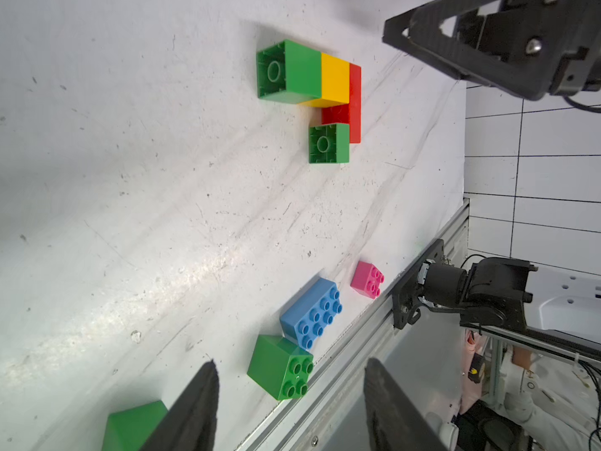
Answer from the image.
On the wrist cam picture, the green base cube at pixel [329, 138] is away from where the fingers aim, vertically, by 2.9 centimetres up.
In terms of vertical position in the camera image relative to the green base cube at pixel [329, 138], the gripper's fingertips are further down.
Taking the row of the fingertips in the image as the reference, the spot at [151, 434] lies below it.
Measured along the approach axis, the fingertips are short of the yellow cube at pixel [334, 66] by 19.0 centimetres.
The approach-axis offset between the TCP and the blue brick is 13.2 centimetres.
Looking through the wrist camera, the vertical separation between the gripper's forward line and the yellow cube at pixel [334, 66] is 8.2 centimetres up.
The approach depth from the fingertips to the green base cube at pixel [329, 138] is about 18.6 centimetres.
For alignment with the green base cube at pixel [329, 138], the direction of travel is right.
